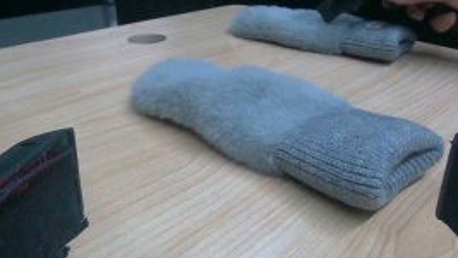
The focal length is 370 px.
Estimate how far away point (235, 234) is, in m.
0.18
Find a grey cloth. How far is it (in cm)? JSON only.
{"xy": [278, 124], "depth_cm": 23.1}
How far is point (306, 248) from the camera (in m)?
0.17
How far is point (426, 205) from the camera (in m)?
0.20
